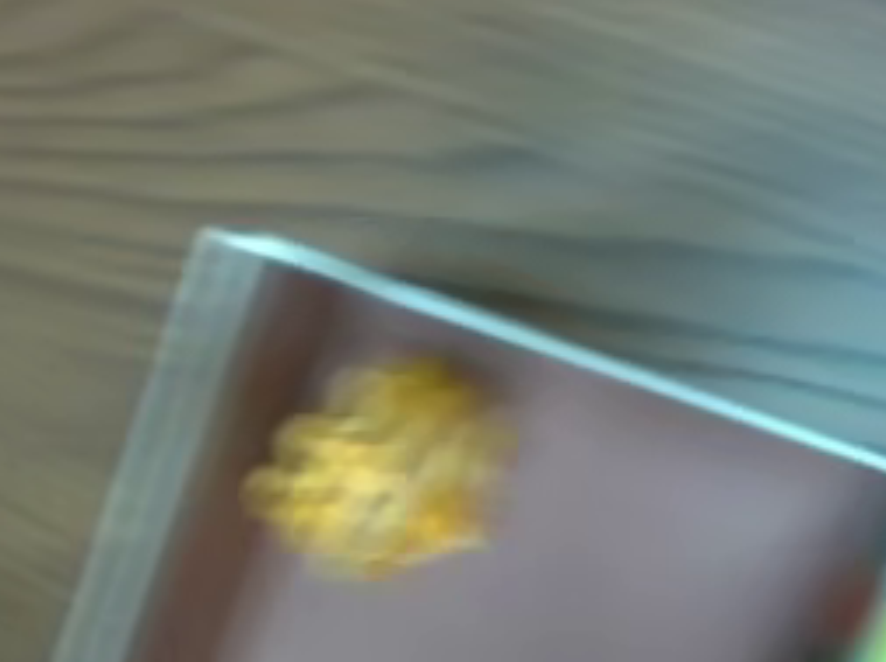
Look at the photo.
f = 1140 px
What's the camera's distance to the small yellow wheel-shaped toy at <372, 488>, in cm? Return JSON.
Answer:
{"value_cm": 22.9}
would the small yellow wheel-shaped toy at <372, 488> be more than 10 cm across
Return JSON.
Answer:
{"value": false}
